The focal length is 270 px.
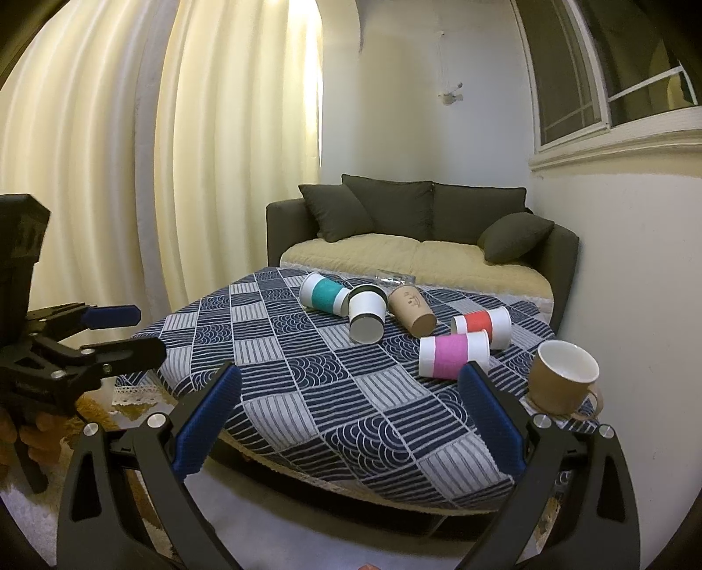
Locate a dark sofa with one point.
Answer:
(421, 237)

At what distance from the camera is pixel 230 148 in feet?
3.480

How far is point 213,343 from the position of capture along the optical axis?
1.355ft

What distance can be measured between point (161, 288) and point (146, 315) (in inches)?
4.74

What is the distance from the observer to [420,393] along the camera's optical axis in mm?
319

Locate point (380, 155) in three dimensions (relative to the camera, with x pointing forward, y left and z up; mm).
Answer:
(1533, -201, 855)

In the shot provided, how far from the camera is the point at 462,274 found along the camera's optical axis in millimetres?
926

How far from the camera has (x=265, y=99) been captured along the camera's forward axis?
116.9 cm

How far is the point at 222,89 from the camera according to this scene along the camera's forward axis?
0.879 meters

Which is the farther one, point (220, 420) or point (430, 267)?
point (430, 267)

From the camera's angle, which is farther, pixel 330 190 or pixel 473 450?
pixel 330 190

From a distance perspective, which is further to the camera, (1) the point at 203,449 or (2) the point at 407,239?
(2) the point at 407,239

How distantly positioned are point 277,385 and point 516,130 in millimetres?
1743

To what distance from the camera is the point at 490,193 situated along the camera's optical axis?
1229mm

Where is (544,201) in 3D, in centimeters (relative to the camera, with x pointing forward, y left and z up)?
(106.7, -101.5, 46.5)

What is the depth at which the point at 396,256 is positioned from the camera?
1093 mm

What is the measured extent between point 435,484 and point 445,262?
90.8 centimetres

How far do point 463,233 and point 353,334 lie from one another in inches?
44.87

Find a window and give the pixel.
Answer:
[571,88]
